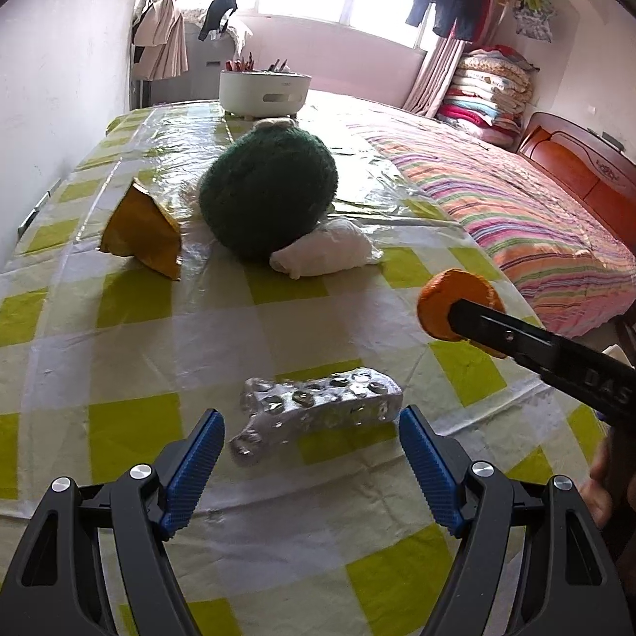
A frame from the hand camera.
Which direction, left or right, would the white tissue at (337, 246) need to go to end up on the other side of the yellow wrapper as seen by the camera?
A) right
B) left
Answer: B)
With x increasing rightward in the image, would sorting the list [the white tissue, the yellow wrapper] by ascending x leave it unchanged?
A) yes
B) no
Answer: B)
